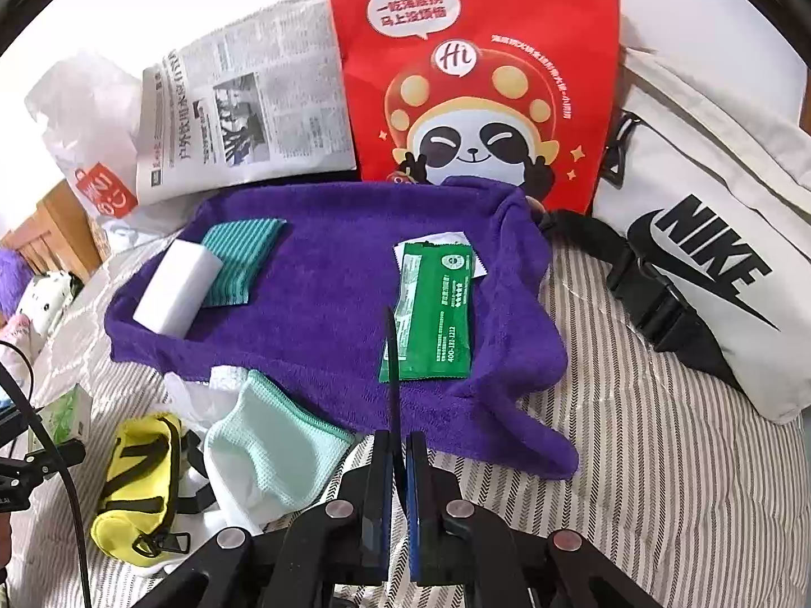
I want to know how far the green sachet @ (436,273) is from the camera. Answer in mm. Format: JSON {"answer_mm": 249}
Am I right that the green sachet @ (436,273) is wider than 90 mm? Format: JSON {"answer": false}
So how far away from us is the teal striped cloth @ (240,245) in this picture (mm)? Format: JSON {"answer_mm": 291}
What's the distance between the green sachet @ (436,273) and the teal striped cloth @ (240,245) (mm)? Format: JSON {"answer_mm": 188}
